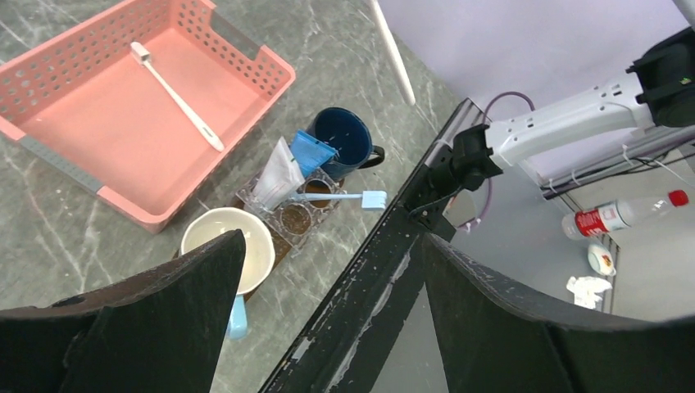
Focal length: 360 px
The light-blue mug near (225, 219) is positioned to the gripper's left.
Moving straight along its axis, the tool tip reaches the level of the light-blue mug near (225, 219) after 11.9cm.
